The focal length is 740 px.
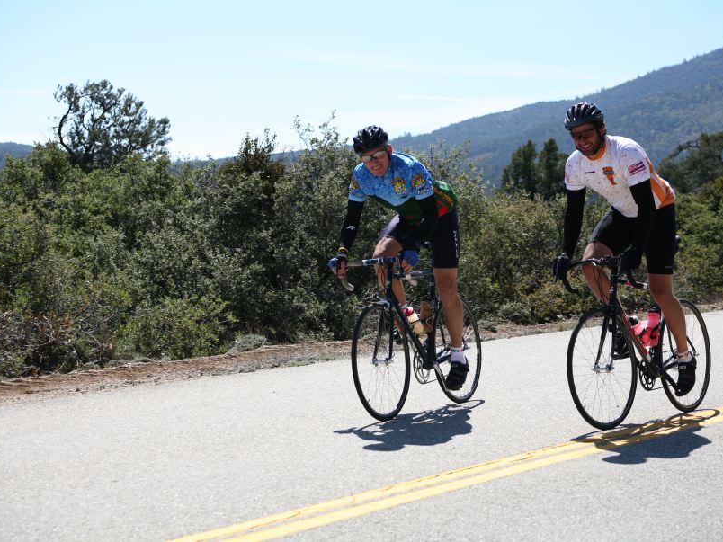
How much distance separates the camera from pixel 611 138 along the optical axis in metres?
5.18

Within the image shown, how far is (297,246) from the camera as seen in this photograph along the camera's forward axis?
17026mm

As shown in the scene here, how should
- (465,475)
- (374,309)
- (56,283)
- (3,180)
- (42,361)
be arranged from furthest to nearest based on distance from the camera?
(3,180) > (56,283) > (42,361) > (374,309) > (465,475)

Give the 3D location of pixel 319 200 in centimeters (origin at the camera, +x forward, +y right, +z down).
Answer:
(1690, -95, -159)

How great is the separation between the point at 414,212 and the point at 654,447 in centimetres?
242

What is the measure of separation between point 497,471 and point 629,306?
1142 centimetres

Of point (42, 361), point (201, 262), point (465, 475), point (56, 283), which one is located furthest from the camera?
point (201, 262)

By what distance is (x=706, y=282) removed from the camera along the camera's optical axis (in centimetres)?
1932

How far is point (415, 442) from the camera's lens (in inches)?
193

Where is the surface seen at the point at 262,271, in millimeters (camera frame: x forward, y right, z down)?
(16718, -2231, 20)

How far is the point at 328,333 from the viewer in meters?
16.0

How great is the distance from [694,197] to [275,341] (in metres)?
40.4

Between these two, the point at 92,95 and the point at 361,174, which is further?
the point at 92,95

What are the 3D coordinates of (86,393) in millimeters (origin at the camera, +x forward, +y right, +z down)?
(6532, -2406, 1071)

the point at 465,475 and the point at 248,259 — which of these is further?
the point at 248,259

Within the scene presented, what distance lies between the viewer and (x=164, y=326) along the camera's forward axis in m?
12.9

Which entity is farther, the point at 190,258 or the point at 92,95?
the point at 92,95

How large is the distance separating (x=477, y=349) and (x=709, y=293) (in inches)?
566

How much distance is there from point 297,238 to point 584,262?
40.1ft

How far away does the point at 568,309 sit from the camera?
14996 millimetres

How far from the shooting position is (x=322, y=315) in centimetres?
1649

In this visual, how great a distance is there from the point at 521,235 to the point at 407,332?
12.9 meters

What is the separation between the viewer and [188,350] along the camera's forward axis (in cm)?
1236
